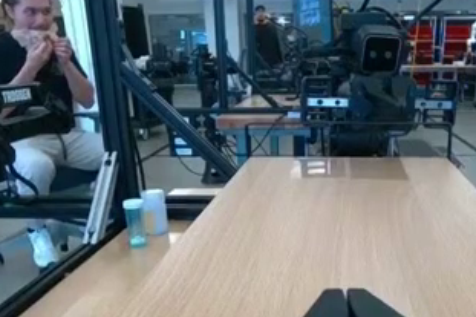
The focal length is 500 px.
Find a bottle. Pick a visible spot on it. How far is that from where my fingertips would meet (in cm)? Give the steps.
Where the fingertips would meet: pixel (356, 311), depth ≈ 10.9 cm
Bottle: pixel (153, 198), depth ≈ 71.1 cm
Ahead = object depth − fingertip depth = 71.1 − 10.9 = 60.2 cm
Right of the fingertips ≈ -23.1 cm
Down from the fingertips ≈ -5.9 cm
Straight-line distance = √(ahead² + right² + down²) = √(60.2² + (-23.1)² + (-5.9)²) = 64.7 cm
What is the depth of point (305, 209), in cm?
33.4
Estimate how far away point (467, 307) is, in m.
0.204
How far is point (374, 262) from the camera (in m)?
0.248
